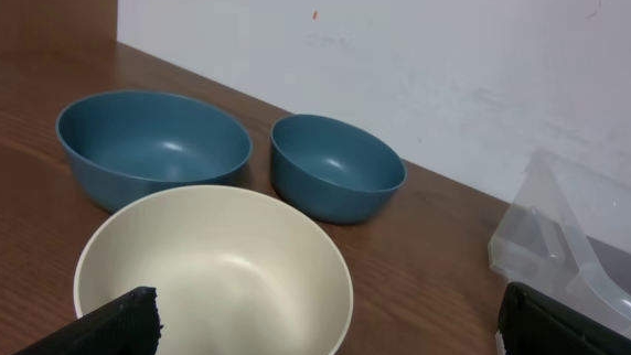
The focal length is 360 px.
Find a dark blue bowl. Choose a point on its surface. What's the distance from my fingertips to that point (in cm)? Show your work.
Where the fingertips would meet: pixel (319, 303), depth ~ 9.5 cm
Dark blue bowl: pixel (151, 142), depth ~ 40.2 cm
Forward = object depth - fingertip depth = 40.2 - 9.5 = 30.7 cm
Right of the fingertips ~ -19.2 cm
Down from the fingertips ~ -7.3 cm
Total distance = sqrt(forward**2 + right**2 + down**2) = sqrt(30.7**2 + (-19.2)**2 + (-7.3)**2) = 36.9 cm
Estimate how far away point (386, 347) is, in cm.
29.2
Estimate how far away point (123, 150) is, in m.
0.380
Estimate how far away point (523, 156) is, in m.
0.558
